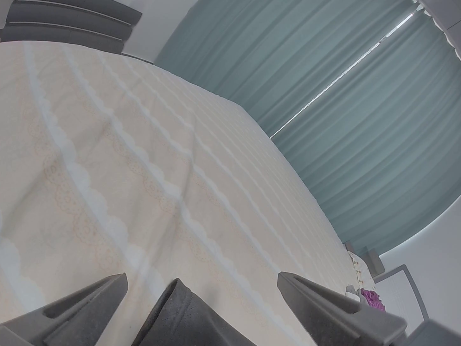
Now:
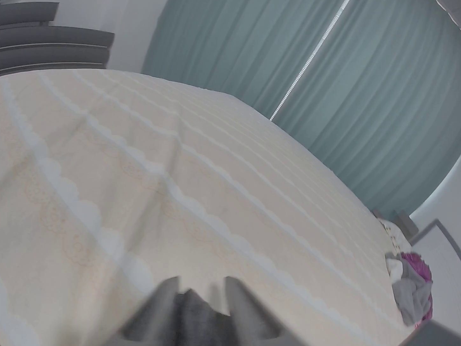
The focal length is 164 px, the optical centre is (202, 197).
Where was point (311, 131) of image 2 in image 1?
[306, 157]
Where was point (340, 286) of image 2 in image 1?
hidden
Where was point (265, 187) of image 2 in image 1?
[255, 216]
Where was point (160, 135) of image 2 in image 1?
[176, 152]
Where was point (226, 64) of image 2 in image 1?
[242, 73]
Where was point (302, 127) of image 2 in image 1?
[298, 151]
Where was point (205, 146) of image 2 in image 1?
[213, 168]
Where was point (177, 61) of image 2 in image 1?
[196, 57]
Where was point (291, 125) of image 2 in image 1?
[288, 147]
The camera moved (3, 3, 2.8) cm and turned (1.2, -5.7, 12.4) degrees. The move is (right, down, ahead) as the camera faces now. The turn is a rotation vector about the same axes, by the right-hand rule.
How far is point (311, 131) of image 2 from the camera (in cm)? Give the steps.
Same point in image 1: (306, 157)
Lens distortion: too large to triangulate
Depth by eye ≈ 116.5 cm
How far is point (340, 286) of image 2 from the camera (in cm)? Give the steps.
Same point in image 1: hidden, so can't triangulate
Depth by eye ≈ 17.0 cm
